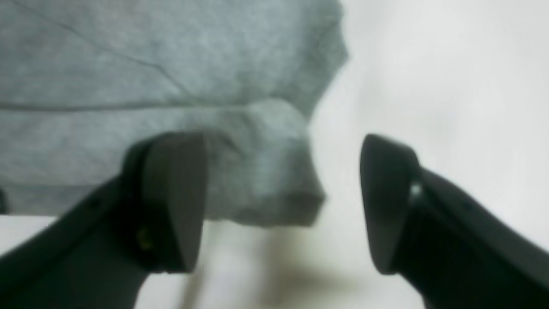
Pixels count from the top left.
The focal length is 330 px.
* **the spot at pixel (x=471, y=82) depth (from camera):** 0.21 m
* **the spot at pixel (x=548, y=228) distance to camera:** 0.20 m
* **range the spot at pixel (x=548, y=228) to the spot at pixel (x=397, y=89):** 0.13 m
